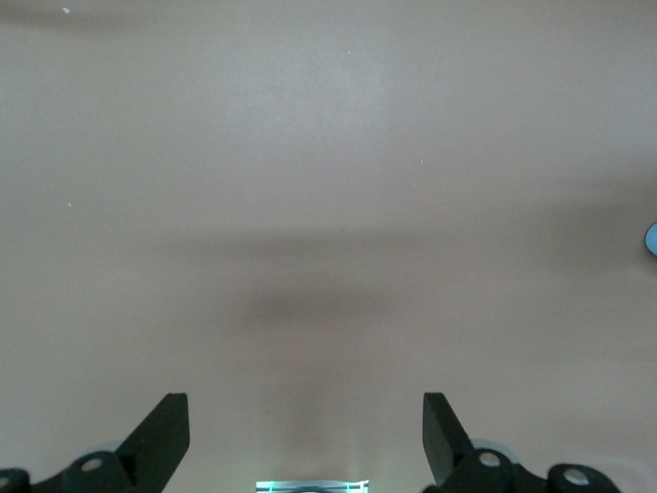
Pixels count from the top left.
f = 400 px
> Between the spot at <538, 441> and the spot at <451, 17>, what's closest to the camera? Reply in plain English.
Of the spot at <538, 441> and the spot at <451, 17>, the one in front from the camera's view is the spot at <451, 17>.
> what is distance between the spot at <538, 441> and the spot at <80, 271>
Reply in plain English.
The Euclidean distance from the spot at <538, 441> to the spot at <80, 271> measures 80.0 cm.
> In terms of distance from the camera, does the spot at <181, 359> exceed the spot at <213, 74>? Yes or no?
yes
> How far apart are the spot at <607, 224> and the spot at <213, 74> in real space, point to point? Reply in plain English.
Taking depth into account, the spot at <607, 224> and the spot at <213, 74> are 61.1 cm apart.
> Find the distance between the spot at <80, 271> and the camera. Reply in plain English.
From where the picture was taken, the spot at <80, 271> is about 58.1 cm away.
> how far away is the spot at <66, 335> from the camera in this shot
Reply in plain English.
The z-distance from the camera to the spot at <66, 335> is 60.6 cm.
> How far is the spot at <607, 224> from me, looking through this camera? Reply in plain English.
The camera is separated from the spot at <607, 224> by 59.9 cm.
